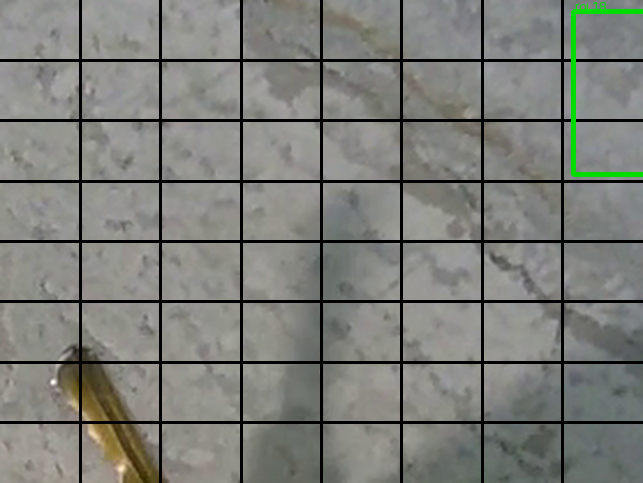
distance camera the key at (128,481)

roughly 3.6 inches

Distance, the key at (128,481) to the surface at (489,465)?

roughly 1.4 inches

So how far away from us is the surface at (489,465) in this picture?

roughly 3.5 inches

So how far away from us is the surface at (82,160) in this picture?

roughly 3.5 inches

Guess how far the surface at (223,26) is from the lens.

roughly 3.5 inches

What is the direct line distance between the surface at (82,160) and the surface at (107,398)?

roughly 1.0 inches

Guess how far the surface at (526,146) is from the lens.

roughly 3.5 inches

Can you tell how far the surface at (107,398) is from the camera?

roughly 3.6 inches

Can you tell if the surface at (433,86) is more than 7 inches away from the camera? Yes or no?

no

